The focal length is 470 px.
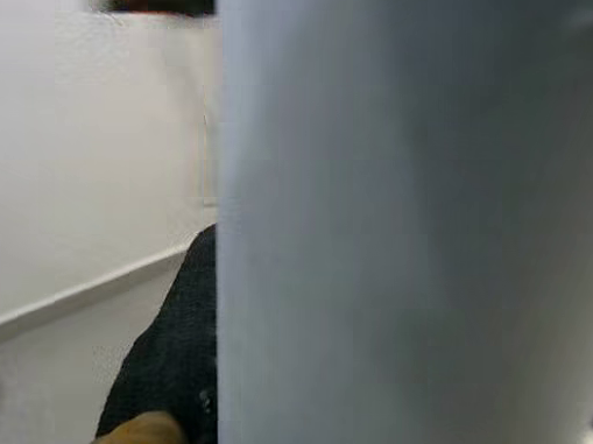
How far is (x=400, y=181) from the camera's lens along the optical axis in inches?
1.93

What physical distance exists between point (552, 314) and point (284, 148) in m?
0.034

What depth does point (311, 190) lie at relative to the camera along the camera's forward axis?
5.2cm

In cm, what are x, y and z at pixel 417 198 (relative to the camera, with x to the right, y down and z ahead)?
(1.3, -0.2, 4.9)

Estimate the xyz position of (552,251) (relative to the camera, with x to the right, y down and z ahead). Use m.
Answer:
(0.026, 0.003, 0.048)

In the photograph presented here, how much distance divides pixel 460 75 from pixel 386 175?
1.2 centimetres

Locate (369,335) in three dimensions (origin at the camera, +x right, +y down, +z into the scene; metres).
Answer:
(0.008, 0.013, 0.055)

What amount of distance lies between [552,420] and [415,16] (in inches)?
2.06

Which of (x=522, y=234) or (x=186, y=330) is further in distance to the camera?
(x=186, y=330)

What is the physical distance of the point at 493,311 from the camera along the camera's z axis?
0.170ft

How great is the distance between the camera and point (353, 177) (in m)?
0.050

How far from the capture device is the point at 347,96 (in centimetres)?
4.8

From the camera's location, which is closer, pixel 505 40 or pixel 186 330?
pixel 505 40

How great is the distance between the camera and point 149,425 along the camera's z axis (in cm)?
6.5

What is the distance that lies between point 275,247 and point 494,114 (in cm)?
2.7

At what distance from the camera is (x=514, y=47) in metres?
0.044

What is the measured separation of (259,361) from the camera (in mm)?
61

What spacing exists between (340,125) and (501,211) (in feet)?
0.059

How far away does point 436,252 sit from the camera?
5.0cm
